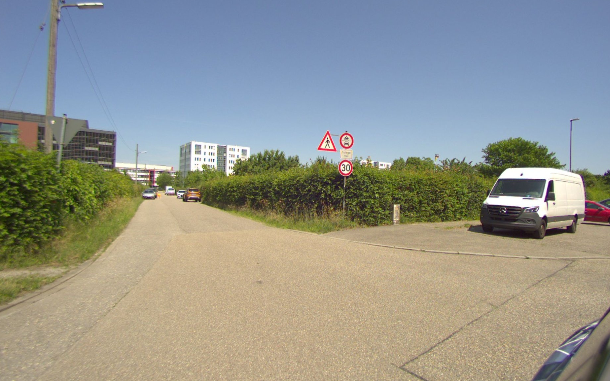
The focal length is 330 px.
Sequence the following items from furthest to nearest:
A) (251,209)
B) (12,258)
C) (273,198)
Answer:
(251,209) > (273,198) > (12,258)

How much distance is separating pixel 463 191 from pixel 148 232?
15090 mm

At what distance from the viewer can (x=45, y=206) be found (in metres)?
6.84

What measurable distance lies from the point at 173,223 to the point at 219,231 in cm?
388

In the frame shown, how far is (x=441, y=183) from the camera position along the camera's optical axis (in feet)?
50.4

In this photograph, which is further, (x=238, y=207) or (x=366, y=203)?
(x=238, y=207)

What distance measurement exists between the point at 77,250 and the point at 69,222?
165 centimetres

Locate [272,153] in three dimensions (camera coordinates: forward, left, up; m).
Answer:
(28.09, 2.81, 3.10)

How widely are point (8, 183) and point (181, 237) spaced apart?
427 centimetres

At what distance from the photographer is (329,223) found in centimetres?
1159

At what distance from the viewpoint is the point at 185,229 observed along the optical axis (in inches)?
471

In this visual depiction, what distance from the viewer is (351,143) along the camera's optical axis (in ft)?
40.2

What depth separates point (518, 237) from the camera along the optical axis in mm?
11142

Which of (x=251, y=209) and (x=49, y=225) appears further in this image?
(x=251, y=209)

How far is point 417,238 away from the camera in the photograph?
31.7 ft

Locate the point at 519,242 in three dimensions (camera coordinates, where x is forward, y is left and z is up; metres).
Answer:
(9.75, -6.33, -1.47)

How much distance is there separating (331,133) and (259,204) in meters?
7.90

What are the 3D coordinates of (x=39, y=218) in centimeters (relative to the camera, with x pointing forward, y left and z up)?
(637, 519, -53)

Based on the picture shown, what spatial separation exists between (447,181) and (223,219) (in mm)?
11294

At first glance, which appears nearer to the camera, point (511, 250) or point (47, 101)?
point (511, 250)

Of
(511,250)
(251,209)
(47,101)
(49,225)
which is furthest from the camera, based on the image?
(251,209)

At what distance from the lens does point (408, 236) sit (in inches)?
396

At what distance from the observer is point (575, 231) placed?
1403 cm
